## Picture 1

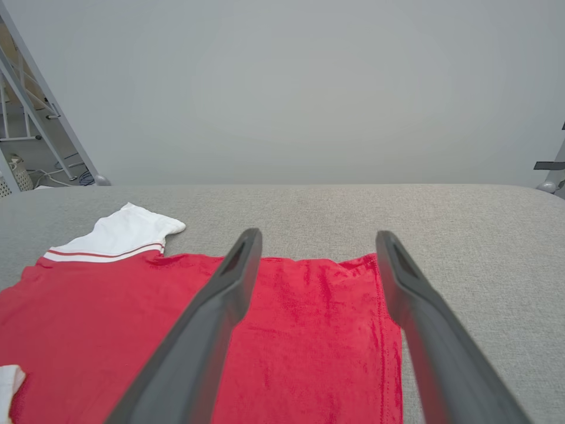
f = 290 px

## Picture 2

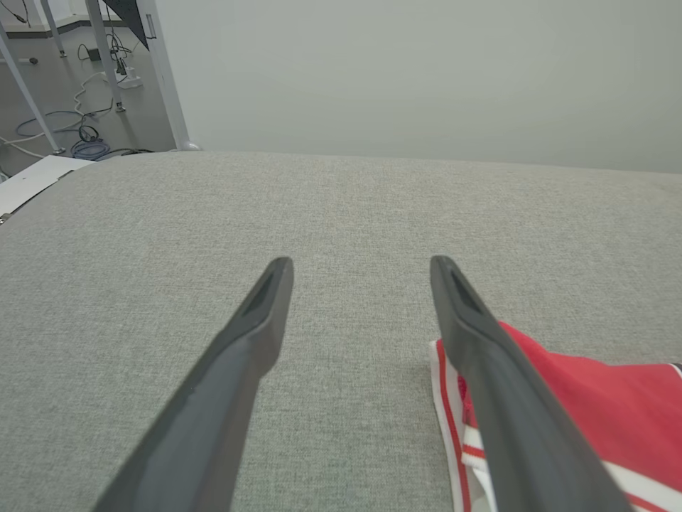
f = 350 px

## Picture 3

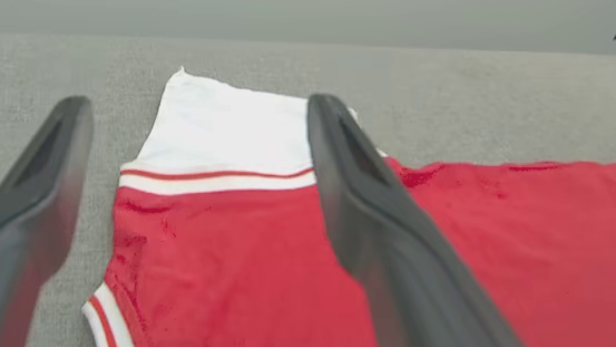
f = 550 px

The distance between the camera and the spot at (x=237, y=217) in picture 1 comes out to 0.42 m.
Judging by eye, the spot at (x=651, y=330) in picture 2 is 0.22 m from the camera.
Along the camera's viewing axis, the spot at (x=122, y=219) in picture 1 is 0.44 m out.
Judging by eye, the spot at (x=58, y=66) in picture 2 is 1.78 m from the camera.
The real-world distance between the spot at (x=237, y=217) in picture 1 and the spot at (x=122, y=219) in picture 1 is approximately 0.17 m.
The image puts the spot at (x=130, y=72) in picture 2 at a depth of 1.59 m.
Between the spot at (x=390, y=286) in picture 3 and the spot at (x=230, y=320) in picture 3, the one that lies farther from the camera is the spot at (x=230, y=320) in picture 3.
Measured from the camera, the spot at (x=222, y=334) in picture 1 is 0.07 m away.
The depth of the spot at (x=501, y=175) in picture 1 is 0.60 m.
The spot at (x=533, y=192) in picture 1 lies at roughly 0.41 m from the camera.
